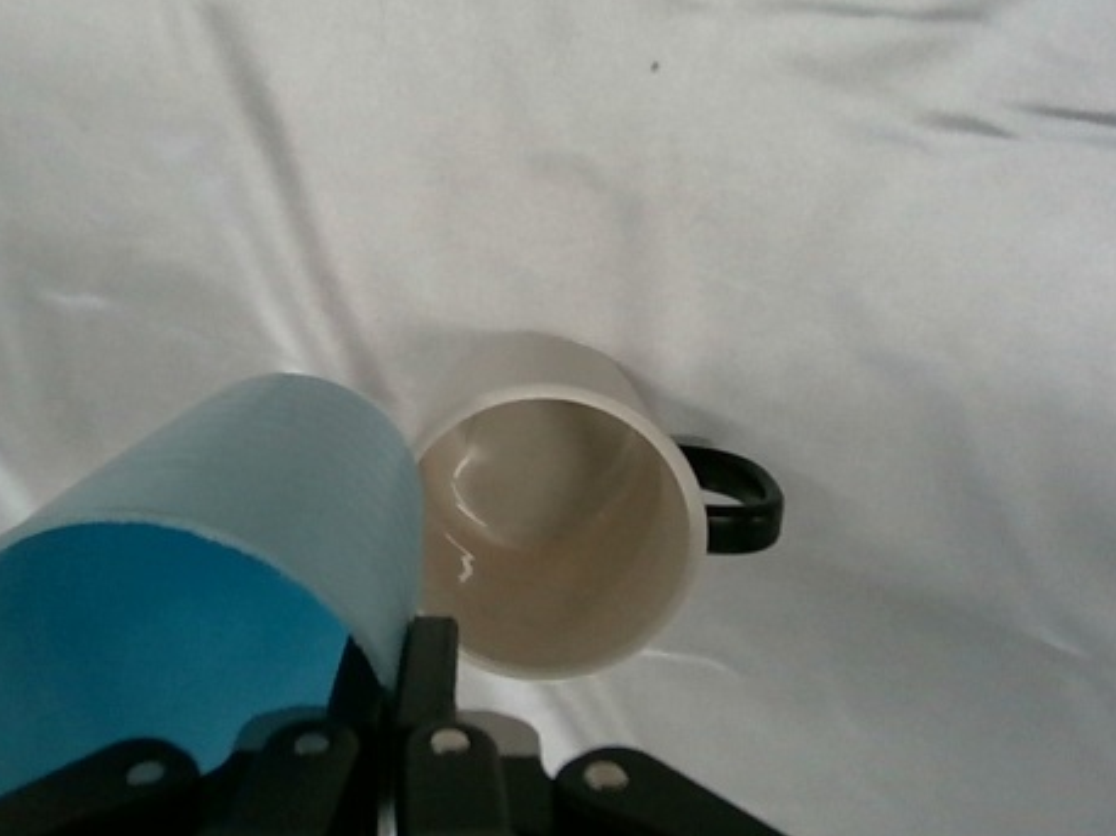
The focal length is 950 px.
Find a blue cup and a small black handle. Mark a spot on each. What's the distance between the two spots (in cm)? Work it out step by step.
Blue cup: at (181, 600), depth ≈ 19.8 cm
Small black handle: at (744, 527), depth ≈ 30.6 cm
Gap in the image plane ≈ 15.1 cm
Depth gap = 30.6 - 19.8 = 10.8 cm
Distance = √(gap in the image plane² + depth gap²) = √(15.1² + 10.8²) = 18.6 cm
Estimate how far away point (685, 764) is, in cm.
38.4
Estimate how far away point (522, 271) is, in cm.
34.3
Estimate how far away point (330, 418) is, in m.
0.179
